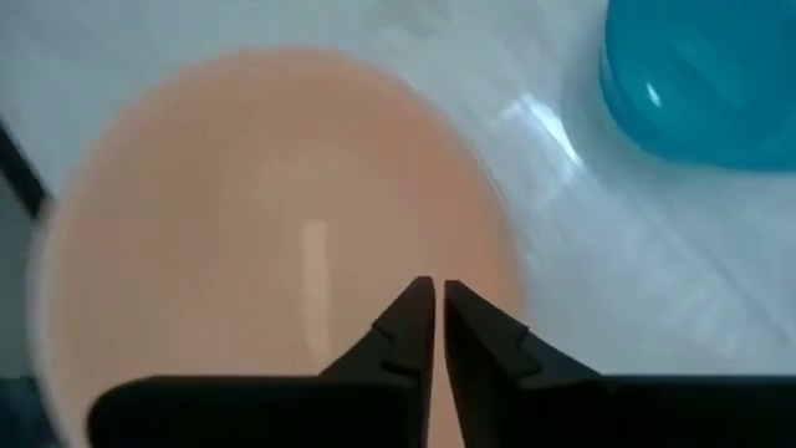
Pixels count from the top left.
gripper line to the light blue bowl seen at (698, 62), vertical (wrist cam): Up: 62 millimetres
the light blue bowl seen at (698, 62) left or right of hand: Right
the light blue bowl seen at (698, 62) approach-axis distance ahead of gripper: 102 millimetres
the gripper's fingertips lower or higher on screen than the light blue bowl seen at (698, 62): Lower
